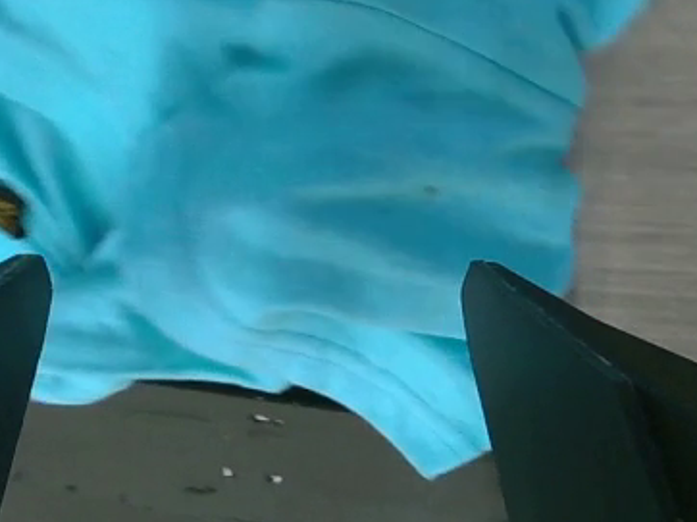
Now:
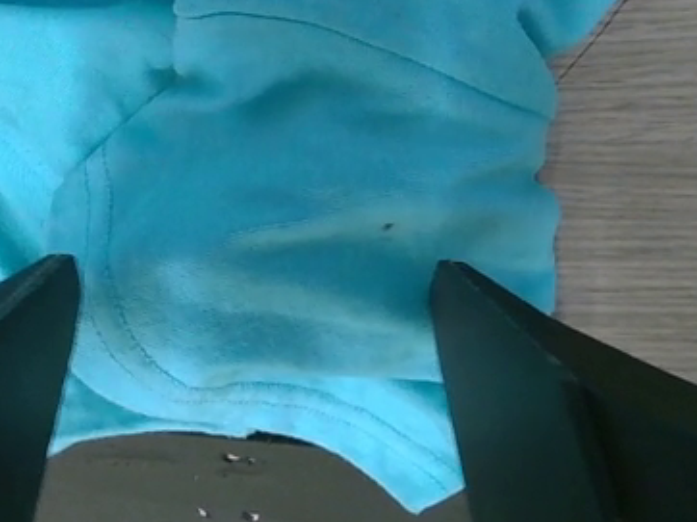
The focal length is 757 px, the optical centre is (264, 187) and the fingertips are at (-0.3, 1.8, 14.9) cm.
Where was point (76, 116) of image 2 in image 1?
[158, 82]
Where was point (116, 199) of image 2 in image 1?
[189, 157]
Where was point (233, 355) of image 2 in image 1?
[287, 297]
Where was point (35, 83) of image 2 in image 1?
[125, 51]
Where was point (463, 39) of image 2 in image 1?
[507, 32]
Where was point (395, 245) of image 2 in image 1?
[435, 207]
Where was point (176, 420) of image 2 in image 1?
[222, 366]
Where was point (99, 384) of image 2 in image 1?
[163, 319]
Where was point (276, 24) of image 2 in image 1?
[348, 7]
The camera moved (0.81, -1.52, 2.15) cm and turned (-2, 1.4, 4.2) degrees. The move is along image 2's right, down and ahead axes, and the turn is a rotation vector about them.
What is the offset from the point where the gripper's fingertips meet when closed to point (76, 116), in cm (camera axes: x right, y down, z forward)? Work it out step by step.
Match in image 1: (158, 82)
Lens distortion: small
Without the rotation = (158, 82) rotated by (2, -1.4, -4.2) degrees = (130, 63)
Shift in x = 130 - 76 = 54 px
Pixels from centre = 130 - 264 = -134 px
Depth = (focal length * move right - pixels from centre * move ahead) / shift = (757 * 0.81 - (-134) * 2.15) / 54 = (613.17 - (-288.1)) / 54 = 901.27 / 54 = 16.7 cm
Right of the camera = (x - centre x) * depth / focal length = (76 - 264) * 16.7 / 757 = -4.1 cm
Down from the camera = (y - centre y) * depth / focal length = (116 - 187) * 16.7 / 757 = -1.6 cm
From the fingertips = (right, down, depth) - fingertips = (-4.1, -1.6, 16.7) - (-0.3, 1.8, 14.9) = (-3.8, -3.4, 1.8) cm
Between the fingers? no
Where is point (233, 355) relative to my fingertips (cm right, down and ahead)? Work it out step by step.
Match in image 1: (287, 297)
Lens distortion: small
Without the rotation = (287, 297) rotated by (2, -1.4, -4.2) degrees = (275, 269)
Shift in y = 269 - 355 = -86 px
Pixels from centre = 269 - 187 = 82 px
Depth = (focal length * move down - pixels from centre * move ahead) / shift = (757 * (-1.52) - 82 * 2.15) / (-86) = (-1150.64 - 176.3) / (-86) = -1326.94 / (-86) = 15.4 cm
Right of the camera = (x - centre x) * depth / focal length = (233 - 264) * 15.4 / 757 = -0.6 cm
Down from the camera = (y - centre y) * depth / focal length = (355 - 187) * 15.4 / 757 = 3.4 cm
From the fingertips = (right, down, depth) - fingertips = (-0.6, 3.4, 15.4) - (-0.3, 1.8, 14.9) = (-0.3, 1.6, 0.5) cm
Between the fingers? maybe
